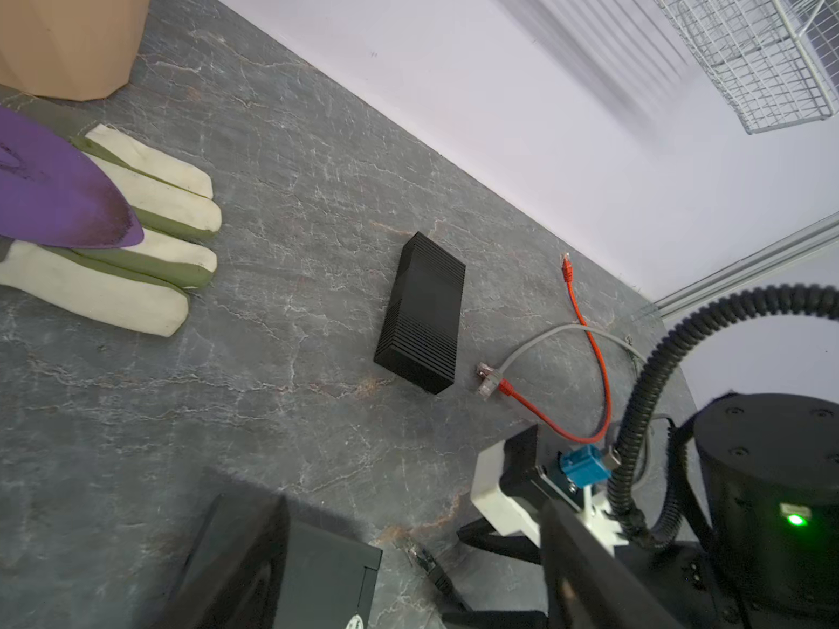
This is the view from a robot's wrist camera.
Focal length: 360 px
Suppose a toss meant for the plug near x=423, y=559 hit the purple trowel near x=5, y=173 instead. Did it go wide to the left or right of the target, as seen by the camera?
left
Which direction word would guide someone correctly about where the plug near x=423, y=559 is relative to the purple trowel near x=5, y=173, left or right?
right
To drag a selection box from the center of the purple trowel near x=5, y=173 to the center of the plug near x=423, y=559 in top-origin pixel coordinates, would the y displacement be positive or negative?
positive
